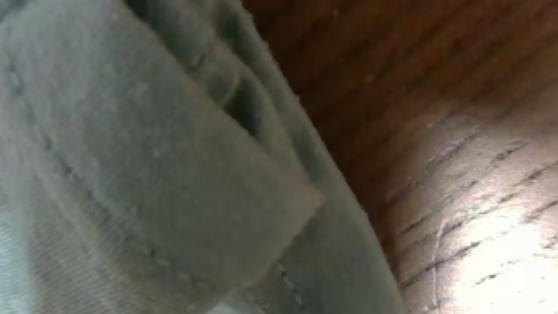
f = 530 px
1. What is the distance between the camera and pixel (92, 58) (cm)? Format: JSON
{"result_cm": 6.7}
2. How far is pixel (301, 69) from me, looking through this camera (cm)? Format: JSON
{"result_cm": 7.0}
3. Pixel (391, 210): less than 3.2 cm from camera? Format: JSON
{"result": false}
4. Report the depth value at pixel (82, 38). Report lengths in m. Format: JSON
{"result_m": 0.067}
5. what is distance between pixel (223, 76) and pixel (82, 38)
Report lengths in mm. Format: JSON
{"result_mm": 17}
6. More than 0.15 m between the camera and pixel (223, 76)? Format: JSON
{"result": false}
